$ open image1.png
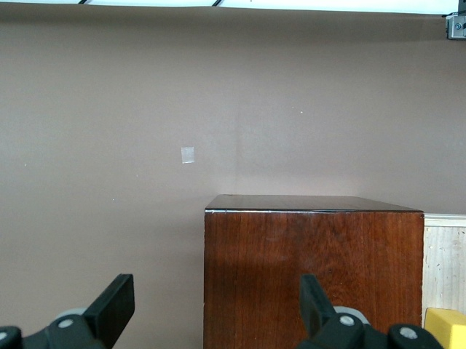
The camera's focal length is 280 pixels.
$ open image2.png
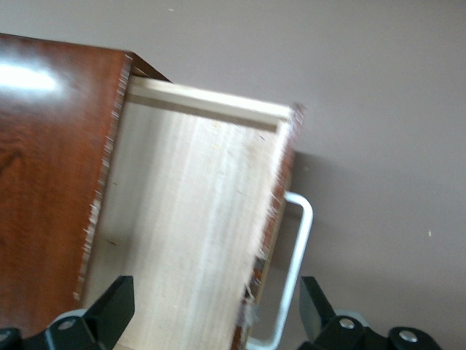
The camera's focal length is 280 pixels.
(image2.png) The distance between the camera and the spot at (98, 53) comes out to 10.3 inches.
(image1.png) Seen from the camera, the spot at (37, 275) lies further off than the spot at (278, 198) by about 2.8 inches.
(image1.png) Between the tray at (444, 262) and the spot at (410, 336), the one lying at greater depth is the tray at (444, 262).
